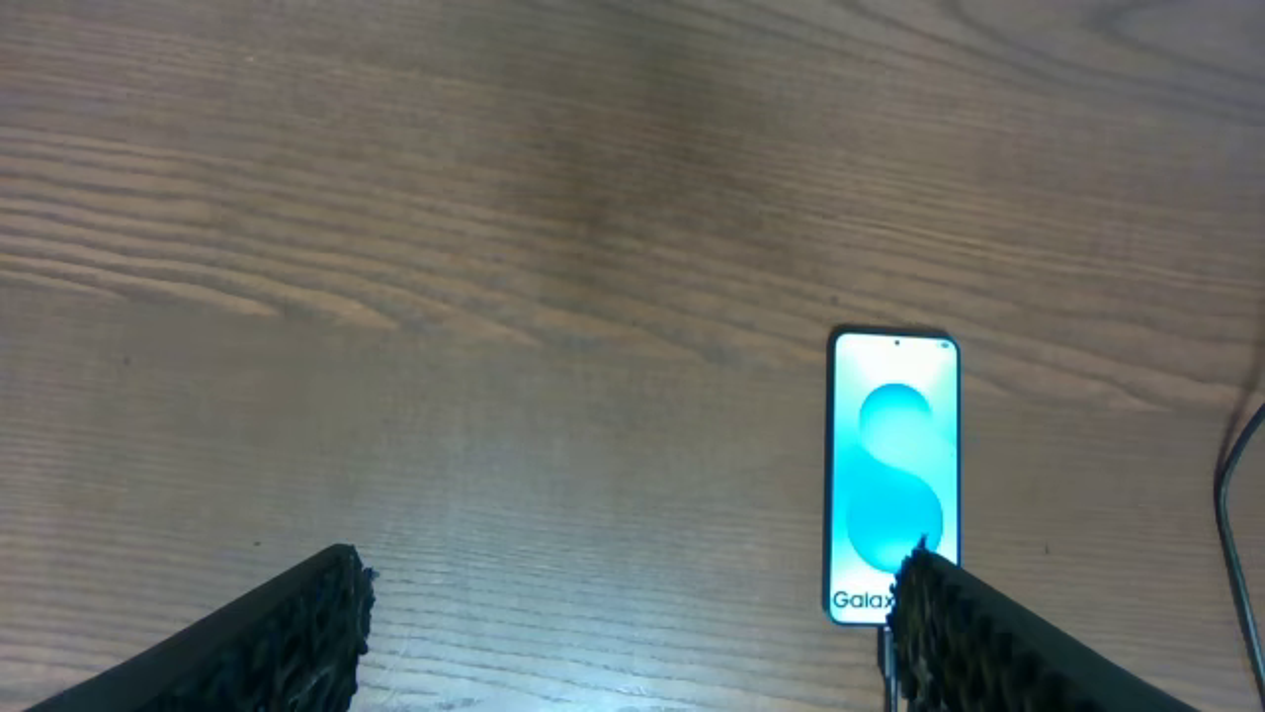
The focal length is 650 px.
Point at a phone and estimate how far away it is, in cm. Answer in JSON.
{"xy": [894, 392], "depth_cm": 35.2}
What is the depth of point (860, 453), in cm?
34.7
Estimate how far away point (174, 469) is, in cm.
31.0
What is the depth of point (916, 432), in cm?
35.1
